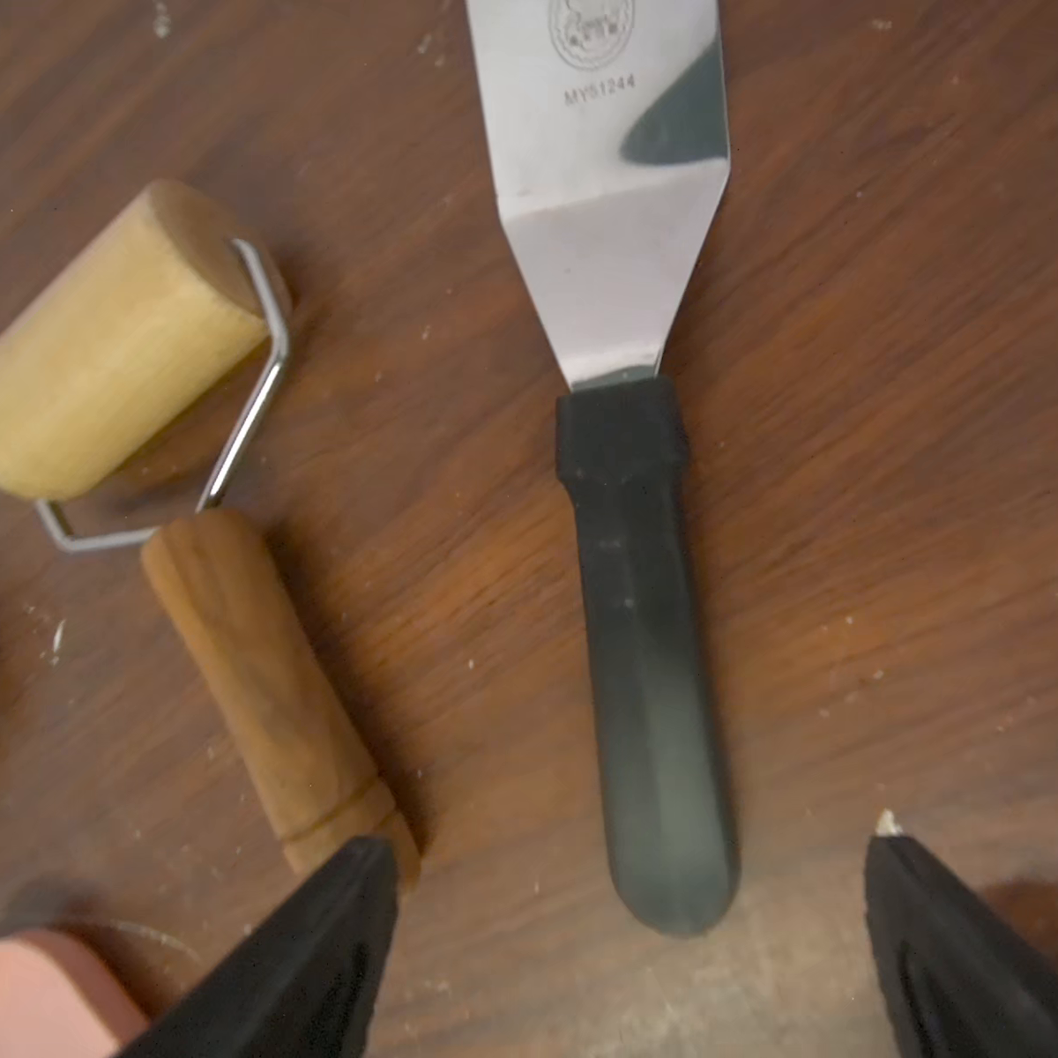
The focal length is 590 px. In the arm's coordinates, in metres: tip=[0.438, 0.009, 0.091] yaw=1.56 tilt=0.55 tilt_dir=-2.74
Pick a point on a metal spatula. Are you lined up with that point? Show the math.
Metal spatula: at (644, 642)
Where the gripper would land: (640, 762)
Error right in the picture ≈ 0.002 m
Error up in the picture ≈ 0.027 m
Picture right, in the arm's axes = (cos(yaw), sin(yaw)) = (cos(1.56), sin(1.56)) = (0.011, 1.000)
Picture up, in the arm's axes = (-sin(yaw), cos(yaw)) = (-1.000, 0.011)
Move = error right * picture right + error up * picture up = 0.002 * (0.011, 1.000) + 0.027 * (-1.000, 0.011) = (-0.027, 0.002) m
Goal = tip + move = (0.438, 0.009) + (-0.027, 0.002) = (0.411, 0.011) m
Distance to move = sqrt((-0.027)^2 + 0.002^2) = 0.027 m
Lined up (within 0.02 m)? 0.027 >= 0.02, so no
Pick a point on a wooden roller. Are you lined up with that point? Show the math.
Wooden roller: at (114, 349)
Where the gripper would land: (640, 762)
Error right in the picture ≈ -0.137 m
Error up in the picture ≈ 0.097 m
Picture right, in the arm's axes = (cos(yaw), sin(yaw)) = (cos(1.56), sin(1.56)) = (0.011, 1.000)
Picture up, in the arm's axes = (-sin(yaw), cos(yaw)) = (-1.000, 0.011)
Move = error right * picture right + error up * picture up = -0.137 * (0.011, 1.000) + 0.097 * (-1.000, 0.011) = (-0.099, -0.136) m
Goal = tip + move = (0.438, 0.009) + (-0.099, -0.136) = (0.339, -0.127) m
Distance to move = sqrt((-0.099)^2 + (-0.136)^2) = 0.168 m
Lined up (within 0.02 m)? 0.168 >= 0.02, so no
